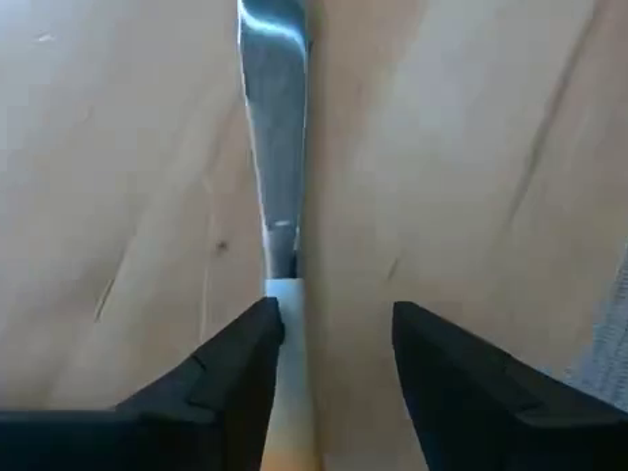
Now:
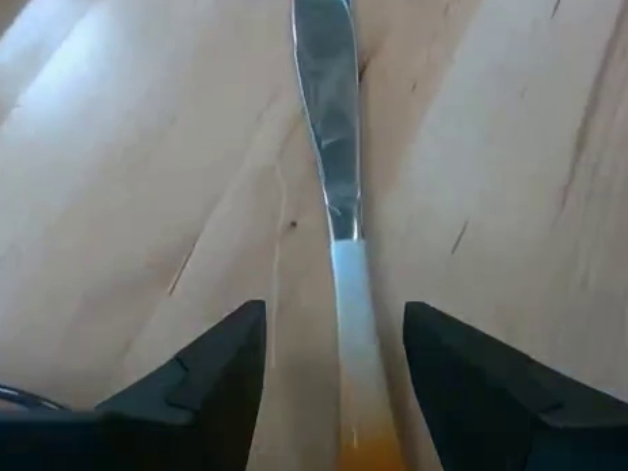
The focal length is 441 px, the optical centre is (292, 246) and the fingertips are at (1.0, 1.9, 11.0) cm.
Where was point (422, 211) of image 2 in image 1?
[360, 231]
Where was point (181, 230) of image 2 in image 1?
[106, 243]
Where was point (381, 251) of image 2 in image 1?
[321, 272]
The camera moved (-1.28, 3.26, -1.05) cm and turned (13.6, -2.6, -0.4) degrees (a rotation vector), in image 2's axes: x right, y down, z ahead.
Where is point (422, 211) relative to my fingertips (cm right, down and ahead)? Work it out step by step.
Same point in image 1: (360, 231)
Lens distortion: small
Corrected for the turn = (360, 231) rotated by (-13.6, 2.6, 0.4) degrees = (382, 338)
Shift in y = 338 − 211 = 127 px
Pixels from centre = 338 − 246 = 92 px
Depth = (focal length × move down − pixels from centre × move ahead) ÷ shift = (441 × 3.26 − 92 × (-1.05)) ÷ 127 = (1437.66 − (-96.6)) ÷ 127 = 1534.26 ÷ 127 = 12.1 cm
Right of the camera = (x − centre x) × depth ÷ focal length = (422 − 292) × 12.1 ÷ 441 = 3.6 cm
Down from the camera = (y − centre y) × depth ÷ focal length = (211 − 246) × 12.1 ÷ 441 = -1.0 cm
Offset = (right, down, depth) − fingertips = (3.6, -1.0, 12.1) − (1.0, 1.9, 11.0) = (2.6, -2.9, 1.1) cm
Between the fingers? no
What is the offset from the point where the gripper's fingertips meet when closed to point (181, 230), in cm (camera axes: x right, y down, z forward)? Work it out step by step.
Same point in image 1: (106, 243)
Lens distortion: small
Corrected for the turn = (106, 243) rotated by (-13.6, 2.6, 0.4) degrees = (124, 347)
Shift in y = 347 − 230 = 117 px
Pixels from centre = 347 − 246 = 101 px
Depth = (focal length × move down − pixels from centre × move ahead) ÷ shift = (441 × 3.26 − 101 × (-1.05)) ÷ 117 = (1437.66 − (-106.05)) ÷ 117 = 1543.71 ÷ 117 = 13.2 cm
Right of the camera = (x − centre x) × depth ÷ focal length = (181 − 292) × 13.2 ÷ 441 = -3.3 cm
Down from the camera = (y − centre y) × depth ÷ focal length = (230 − 246) × 13.2 ÷ 441 = -0.5 cm
Offset = (right, down, depth) − fingertips = (-3.3, -0.5, 13.2) − (1.0, 1.9, 11.0) = (-4.3, -2.4, 2.2) cm
Between the fingers? no
